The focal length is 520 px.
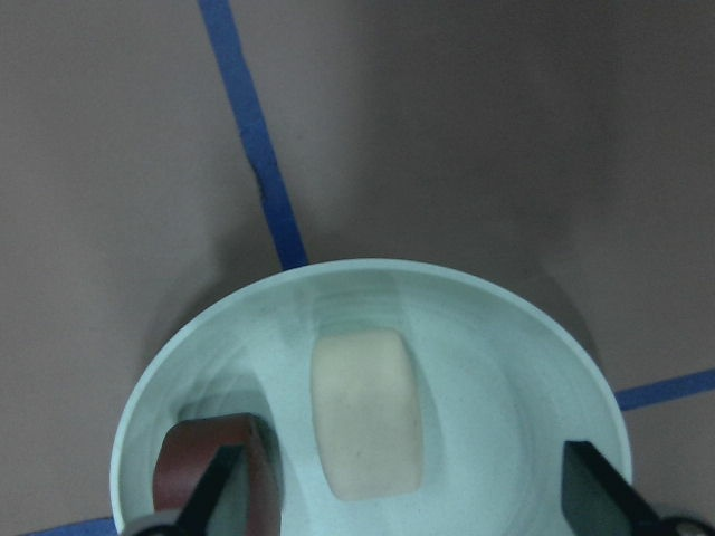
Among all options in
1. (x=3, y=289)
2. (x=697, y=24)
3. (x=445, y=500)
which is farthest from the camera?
(x=445, y=500)

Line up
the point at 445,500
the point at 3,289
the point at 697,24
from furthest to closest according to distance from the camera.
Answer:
the point at 445,500 → the point at 3,289 → the point at 697,24

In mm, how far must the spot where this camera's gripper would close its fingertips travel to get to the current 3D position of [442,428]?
60

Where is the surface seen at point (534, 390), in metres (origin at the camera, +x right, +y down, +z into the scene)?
(0.069, 0.049, 0.206)

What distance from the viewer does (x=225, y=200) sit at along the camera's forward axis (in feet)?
0.628

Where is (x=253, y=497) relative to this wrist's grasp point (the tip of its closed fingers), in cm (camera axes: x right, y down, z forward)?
(-5.1, 2.5, 2.6)

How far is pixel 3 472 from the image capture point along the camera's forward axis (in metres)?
0.224

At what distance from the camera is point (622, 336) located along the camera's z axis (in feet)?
0.684

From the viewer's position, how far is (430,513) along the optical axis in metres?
0.228

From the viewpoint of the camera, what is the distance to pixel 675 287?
7.98 inches

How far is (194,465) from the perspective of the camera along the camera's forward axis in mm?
184

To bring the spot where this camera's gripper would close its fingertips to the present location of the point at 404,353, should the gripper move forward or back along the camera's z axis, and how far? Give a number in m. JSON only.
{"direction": "forward", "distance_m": 0.022}

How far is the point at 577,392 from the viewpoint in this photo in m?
0.198

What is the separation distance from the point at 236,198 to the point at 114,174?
1.76 inches

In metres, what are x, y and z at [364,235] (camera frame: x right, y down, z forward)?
(0.001, -0.012, 0.196)

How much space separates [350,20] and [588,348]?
155 mm

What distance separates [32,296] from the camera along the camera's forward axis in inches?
7.94

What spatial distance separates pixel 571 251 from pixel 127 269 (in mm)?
171

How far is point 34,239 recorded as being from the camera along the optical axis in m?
0.195

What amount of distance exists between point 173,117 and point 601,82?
0.152 meters

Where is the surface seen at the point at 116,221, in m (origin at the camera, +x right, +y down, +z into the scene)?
(-0.092, -0.017, 0.193)

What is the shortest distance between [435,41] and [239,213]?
92mm

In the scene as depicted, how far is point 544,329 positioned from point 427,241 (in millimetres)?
53

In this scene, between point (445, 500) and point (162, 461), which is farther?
point (445, 500)

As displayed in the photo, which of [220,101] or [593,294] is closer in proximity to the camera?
[220,101]

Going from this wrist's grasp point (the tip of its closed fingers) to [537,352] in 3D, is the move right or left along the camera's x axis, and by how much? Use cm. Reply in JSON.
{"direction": "right", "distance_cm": 5.4}

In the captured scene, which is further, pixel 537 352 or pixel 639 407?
pixel 639 407
